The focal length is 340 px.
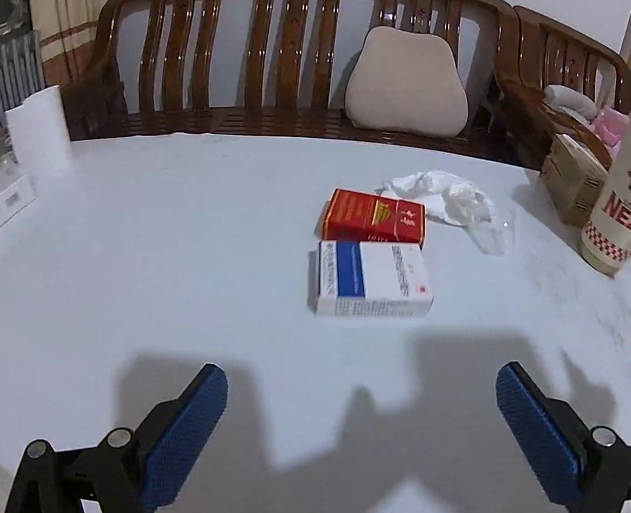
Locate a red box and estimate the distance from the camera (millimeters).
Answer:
[374, 223], 292 millimeters

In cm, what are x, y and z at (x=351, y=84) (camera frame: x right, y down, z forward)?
(10.2, -56.0, 100.0)

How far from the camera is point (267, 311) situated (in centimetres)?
24.6

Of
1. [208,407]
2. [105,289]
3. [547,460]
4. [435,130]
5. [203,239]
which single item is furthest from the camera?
[435,130]

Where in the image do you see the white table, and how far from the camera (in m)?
[143, 258], 0.282 m

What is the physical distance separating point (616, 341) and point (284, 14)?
1.348 metres

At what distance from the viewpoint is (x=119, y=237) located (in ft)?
0.990

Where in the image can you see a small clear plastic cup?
(494,236)

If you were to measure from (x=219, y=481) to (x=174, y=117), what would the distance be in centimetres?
129.3

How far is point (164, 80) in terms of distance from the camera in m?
1.136

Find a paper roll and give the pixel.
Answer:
(40, 133)

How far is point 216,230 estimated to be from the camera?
31.2 cm

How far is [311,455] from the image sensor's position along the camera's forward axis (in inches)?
6.76

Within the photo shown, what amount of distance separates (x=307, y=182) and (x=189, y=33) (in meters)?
1.188

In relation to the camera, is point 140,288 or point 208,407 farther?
point 140,288

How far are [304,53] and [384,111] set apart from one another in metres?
0.406

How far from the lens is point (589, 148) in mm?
643

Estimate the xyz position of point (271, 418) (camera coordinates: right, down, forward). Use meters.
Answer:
(-0.029, 0.096, 0.188)

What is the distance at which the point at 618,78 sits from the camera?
35.58 inches

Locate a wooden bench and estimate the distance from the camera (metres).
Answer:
(281, 53), 1.078 metres

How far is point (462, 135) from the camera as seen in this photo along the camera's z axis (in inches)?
44.29

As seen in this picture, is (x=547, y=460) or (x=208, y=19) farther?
(x=208, y=19)
